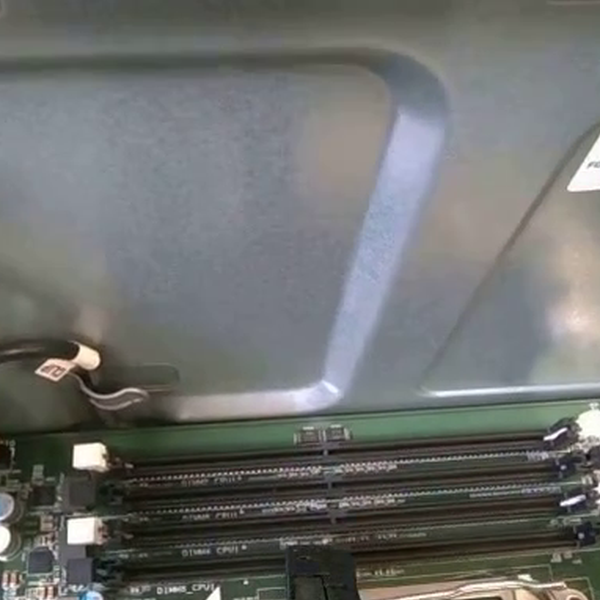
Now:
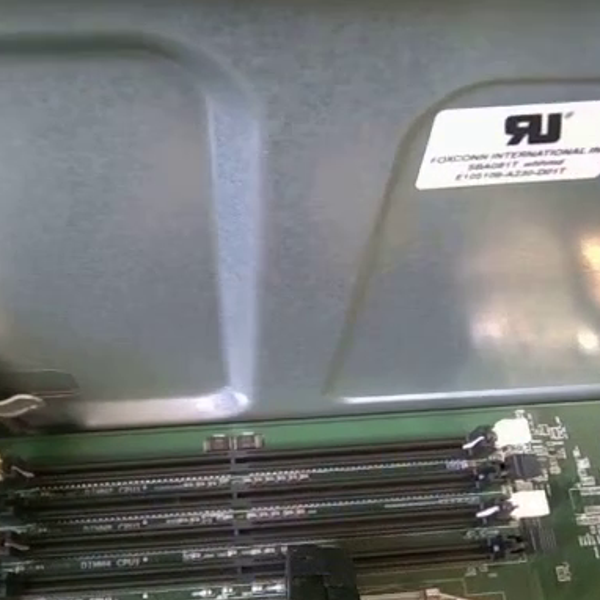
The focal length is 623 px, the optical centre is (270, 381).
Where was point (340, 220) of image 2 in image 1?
[488, 220]
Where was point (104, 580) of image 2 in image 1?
[205, 567]
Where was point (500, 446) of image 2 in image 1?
[581, 438]
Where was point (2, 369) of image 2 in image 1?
[114, 364]
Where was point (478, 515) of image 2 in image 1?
[562, 504]
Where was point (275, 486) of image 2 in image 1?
[365, 476]
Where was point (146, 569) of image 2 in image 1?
[245, 556]
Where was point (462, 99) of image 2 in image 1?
out of view
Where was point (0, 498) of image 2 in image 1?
[108, 488]
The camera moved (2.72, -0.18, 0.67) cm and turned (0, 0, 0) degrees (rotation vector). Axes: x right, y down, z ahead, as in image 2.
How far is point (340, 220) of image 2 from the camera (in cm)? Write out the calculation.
Match in image 1: (488, 220)
Lens distortion: small
Without the rotation = (488, 220) rotated by (0, 0, 0) degrees = (488, 220)
Parallax in x = 488 - 340 = 148 px
Pixels from centre = 488 - 270 = 218 px
Depth = (focal length * move right - pixels from centre * move ahead) / parallax = (623 * 2.72 - 218 * 0.67) / 148 = (1694.56 - 146.06) / 148 = 1548.5 / 148 = 10.5 cm
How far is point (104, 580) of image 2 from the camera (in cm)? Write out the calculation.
Match in image 1: (205, 567)
Lens distortion: small
Without the rotation = (205, 567) rotated by (0, 0, 0) degrees = (205, 567)
Parallax in x = 205 - 104 = 101 px
Pixels from centre = 205 - 270 = -65 px
Depth = (focal length * move right - pixels from centre * move ahead) / parallax = (623 * 2.72 - (-65) * 0.67) / 101 = (1694.56 - (-43.55)) / 101 = 1738.11 / 101 = 17.2 cm
